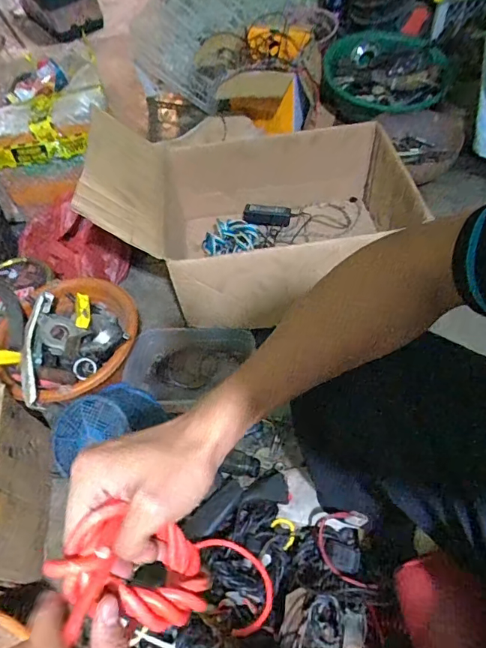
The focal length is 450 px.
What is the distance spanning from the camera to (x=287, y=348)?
1.143ft

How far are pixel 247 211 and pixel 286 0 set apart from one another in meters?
1.158

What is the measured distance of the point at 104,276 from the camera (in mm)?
998

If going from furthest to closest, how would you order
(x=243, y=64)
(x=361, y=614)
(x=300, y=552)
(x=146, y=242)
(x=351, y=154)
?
(x=243, y=64) → (x=351, y=154) → (x=146, y=242) → (x=300, y=552) → (x=361, y=614)

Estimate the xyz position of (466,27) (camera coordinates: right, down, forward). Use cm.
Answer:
(68.8, -91.1, 139.0)

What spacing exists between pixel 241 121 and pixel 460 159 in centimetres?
60.6

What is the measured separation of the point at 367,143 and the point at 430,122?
0.241 metres

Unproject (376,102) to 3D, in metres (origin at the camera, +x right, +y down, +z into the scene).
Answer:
(0.369, -0.612, 1.248)

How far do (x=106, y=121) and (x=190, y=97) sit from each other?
66.4 cm

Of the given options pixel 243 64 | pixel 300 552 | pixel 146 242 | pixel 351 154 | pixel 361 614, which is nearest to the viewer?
pixel 361 614

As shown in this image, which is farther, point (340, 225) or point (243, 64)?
point (243, 64)

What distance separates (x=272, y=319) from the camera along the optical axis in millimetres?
859

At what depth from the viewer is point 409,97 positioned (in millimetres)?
1229

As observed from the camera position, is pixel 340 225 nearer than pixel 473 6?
Yes

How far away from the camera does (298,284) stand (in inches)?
32.04

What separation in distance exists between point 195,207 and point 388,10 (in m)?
0.950

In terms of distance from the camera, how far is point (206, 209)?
1.140m

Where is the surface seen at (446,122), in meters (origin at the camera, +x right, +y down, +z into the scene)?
(0.489, -0.483, 1.086)

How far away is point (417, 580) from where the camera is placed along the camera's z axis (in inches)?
20.56

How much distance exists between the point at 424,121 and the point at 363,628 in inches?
43.94

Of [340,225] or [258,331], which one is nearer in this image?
[258,331]

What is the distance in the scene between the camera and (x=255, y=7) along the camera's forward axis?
5.162ft

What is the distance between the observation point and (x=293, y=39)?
1.282 m
